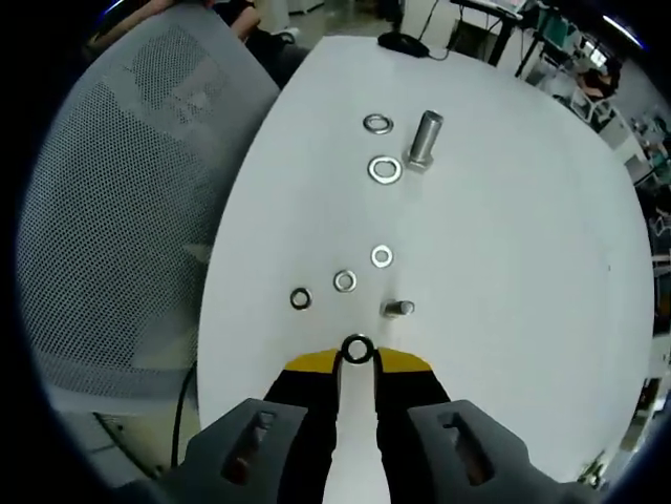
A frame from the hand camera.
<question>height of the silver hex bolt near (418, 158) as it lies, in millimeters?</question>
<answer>69</answer>
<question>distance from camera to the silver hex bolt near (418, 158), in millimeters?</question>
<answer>204</answer>
